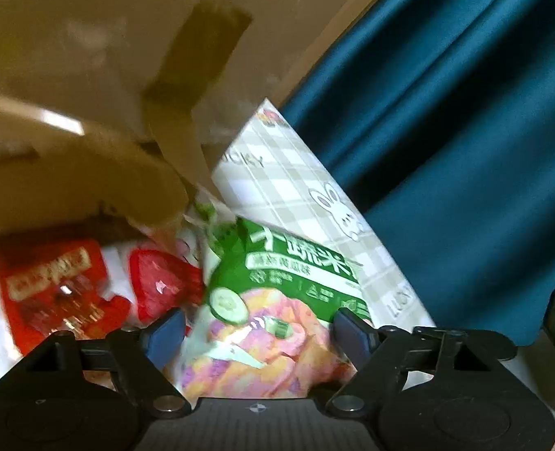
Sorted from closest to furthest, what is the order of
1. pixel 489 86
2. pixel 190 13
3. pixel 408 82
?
pixel 190 13 < pixel 489 86 < pixel 408 82

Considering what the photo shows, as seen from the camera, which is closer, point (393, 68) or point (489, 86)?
point (489, 86)

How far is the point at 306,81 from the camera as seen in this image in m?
0.575

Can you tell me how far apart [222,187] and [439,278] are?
410 mm

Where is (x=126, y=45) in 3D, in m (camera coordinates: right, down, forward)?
(-0.045, -0.057, 0.073)

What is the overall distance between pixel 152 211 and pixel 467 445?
16.6 cm

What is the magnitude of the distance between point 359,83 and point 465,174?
0.269m

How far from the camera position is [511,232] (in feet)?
1.297

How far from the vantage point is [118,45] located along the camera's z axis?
0.072 meters

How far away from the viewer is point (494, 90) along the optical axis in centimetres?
38.4

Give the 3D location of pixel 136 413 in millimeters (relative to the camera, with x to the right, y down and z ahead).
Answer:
(-29, 39, 50)

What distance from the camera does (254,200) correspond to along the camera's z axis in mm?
309

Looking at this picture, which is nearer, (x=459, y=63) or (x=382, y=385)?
(x=382, y=385)

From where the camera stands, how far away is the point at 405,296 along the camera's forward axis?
1.323 feet

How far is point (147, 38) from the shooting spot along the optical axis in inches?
3.00

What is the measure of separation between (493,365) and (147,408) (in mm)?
91

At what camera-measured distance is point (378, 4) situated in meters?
0.446
